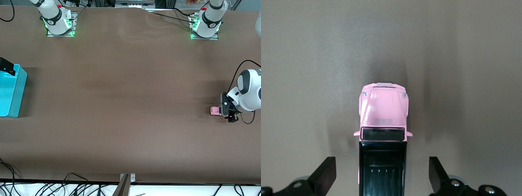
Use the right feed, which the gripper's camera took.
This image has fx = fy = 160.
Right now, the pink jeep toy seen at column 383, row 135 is 0.034 m from the gripper tips.
